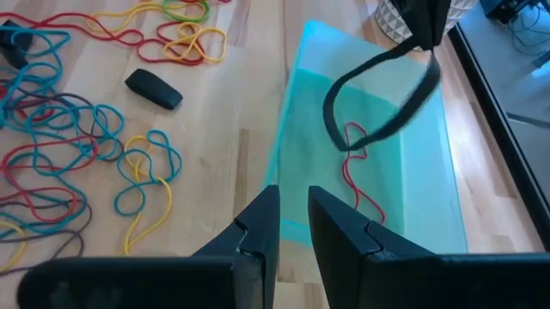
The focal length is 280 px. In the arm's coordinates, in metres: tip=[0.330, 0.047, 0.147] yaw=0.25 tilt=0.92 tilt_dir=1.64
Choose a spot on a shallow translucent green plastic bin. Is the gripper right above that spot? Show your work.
Shallow translucent green plastic bin: pixel (404, 175)
Where the gripper would land: (243, 265)
Offset right in the picture ≈ 0.195 m
Offset up in the picture ≈ 0.112 m
Picture right, in the arm's axes = (cos(yaw), sin(yaw)) = (cos(0.25), sin(0.25)) = (0.969, 0.247)
Picture up, in the arm's axes = (-sin(yaw), cos(yaw)) = (-0.247, 0.969)
Move = offset right * picture right + offset up * picture up = 0.195 * (0.969, 0.247) + 0.112 * (-0.247, 0.969) = (0.161, 0.157) m
Target = tip + move = (0.330, 0.047) + (0.161, 0.157) = (0.491, 0.204) m
Distance to move = sqrt(0.161^2 + 0.157^2) = 0.225 m
Lined up (within 0.02 m)? 0.225 >= 0.02, so no
